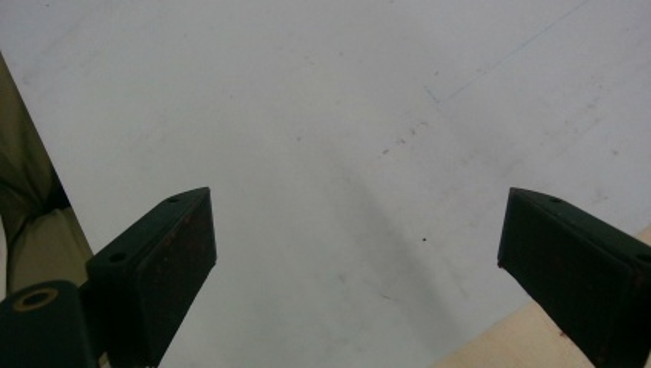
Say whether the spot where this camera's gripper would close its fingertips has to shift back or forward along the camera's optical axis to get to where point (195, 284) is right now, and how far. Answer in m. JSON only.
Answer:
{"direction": "back", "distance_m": 0.027}

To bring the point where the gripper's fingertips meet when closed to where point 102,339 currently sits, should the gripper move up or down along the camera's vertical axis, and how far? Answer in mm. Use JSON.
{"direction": "down", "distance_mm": 22}

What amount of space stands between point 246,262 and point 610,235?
0.606 feet

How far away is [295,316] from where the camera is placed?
0.663 feet

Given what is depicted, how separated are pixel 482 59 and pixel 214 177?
190mm

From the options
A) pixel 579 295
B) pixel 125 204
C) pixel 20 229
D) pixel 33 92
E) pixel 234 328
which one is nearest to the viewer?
pixel 579 295

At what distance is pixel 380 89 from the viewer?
216mm

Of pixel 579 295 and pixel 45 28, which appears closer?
pixel 579 295

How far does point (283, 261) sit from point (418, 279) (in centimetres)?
8.2

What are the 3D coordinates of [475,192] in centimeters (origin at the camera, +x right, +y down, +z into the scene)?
(8.9, 0.5, 19.8)

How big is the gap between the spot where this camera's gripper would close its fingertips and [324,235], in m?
0.098

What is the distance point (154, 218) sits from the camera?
7.7cm

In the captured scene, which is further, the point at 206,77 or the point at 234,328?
the point at 206,77

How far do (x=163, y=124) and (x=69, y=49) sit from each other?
0.112 metres

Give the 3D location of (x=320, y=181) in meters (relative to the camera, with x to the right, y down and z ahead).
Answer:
(-0.003, -0.001, 0.213)

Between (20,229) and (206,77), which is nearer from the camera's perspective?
(206,77)

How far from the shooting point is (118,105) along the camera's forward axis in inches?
9.72

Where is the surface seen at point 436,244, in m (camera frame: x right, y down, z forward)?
(0.066, 0.036, 0.196)

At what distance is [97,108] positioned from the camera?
9.84 inches

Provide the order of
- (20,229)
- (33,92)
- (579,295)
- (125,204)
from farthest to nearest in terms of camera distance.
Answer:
1. (20,229)
2. (33,92)
3. (125,204)
4. (579,295)

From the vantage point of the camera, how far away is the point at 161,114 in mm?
239

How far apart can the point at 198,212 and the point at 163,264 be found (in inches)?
0.78

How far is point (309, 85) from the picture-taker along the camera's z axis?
0.224m

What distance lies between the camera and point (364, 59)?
0.221m

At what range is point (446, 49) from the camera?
0.214 m

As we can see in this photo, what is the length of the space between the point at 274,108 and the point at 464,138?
0.124 meters

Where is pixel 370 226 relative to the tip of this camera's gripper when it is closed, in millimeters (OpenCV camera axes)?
(19, 19, 91)
